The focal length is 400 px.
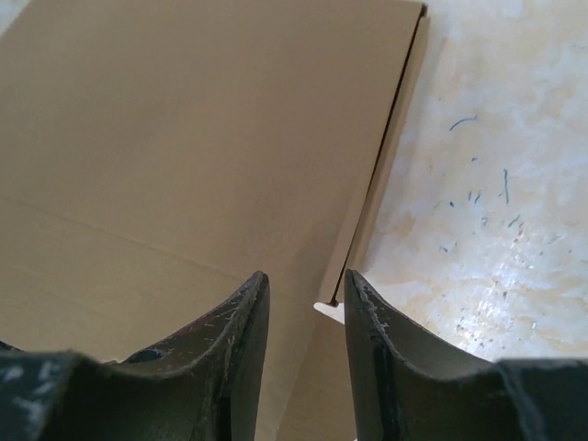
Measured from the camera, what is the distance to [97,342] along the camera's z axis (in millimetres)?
182

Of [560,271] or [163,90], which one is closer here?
[163,90]

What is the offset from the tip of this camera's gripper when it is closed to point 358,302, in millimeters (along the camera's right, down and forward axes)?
(13, 1, -41)

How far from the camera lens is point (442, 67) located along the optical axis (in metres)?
0.276

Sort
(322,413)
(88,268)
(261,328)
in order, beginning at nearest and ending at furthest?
(261,328) < (322,413) < (88,268)

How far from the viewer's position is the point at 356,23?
0.228 meters

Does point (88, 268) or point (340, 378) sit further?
point (88, 268)

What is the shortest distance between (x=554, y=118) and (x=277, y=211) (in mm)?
207

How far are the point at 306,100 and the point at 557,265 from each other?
0.210m

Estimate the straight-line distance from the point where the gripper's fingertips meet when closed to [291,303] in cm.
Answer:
3.0

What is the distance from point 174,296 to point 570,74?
0.280 metres

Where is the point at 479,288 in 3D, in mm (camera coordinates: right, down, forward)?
(138, 50, 286)

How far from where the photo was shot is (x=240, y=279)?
0.597 feet

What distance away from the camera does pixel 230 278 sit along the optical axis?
183 millimetres

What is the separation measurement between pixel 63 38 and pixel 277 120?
15.7cm

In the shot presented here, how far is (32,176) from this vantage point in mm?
221

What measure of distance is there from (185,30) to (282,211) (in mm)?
137

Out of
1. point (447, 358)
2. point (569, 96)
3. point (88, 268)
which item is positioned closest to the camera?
point (447, 358)

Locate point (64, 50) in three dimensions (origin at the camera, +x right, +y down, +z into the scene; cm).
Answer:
(-14.1, -10.4, 25.2)

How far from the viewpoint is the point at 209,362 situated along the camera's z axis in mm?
69

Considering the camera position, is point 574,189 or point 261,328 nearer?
point 261,328

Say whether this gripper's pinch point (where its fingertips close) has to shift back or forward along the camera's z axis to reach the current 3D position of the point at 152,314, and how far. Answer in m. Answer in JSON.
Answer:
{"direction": "forward", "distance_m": 0.033}

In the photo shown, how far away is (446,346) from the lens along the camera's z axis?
78 millimetres

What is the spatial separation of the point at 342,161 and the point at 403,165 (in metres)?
0.114

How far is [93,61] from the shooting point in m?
0.246

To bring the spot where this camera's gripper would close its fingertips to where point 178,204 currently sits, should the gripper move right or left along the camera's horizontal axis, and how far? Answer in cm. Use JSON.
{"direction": "left", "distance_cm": 6.2}

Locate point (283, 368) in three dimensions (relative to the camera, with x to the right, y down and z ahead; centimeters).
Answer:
(-0.4, 6.1, 16.3)
